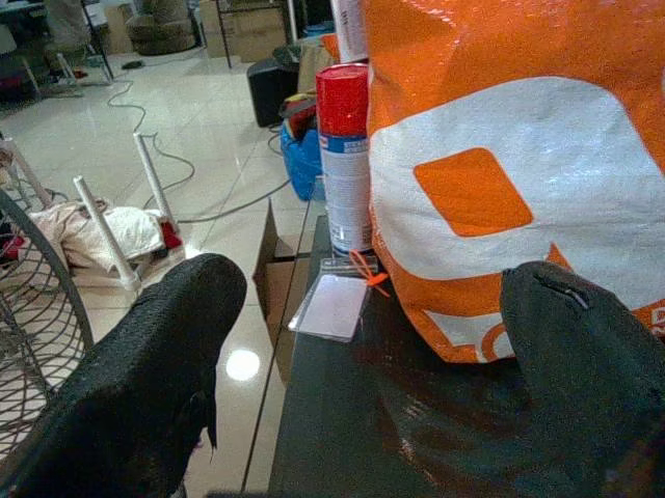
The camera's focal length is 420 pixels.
### Estimate the white card's real width, not how big it looks in the image. I need it in inches. Digits only.
2.0

### Any idea how far the red spray can is from the white card? I need it in inches. Digits only.
5.6

### What's the camera depth reading for the white card? I need it in inches. Digits only.
15.6

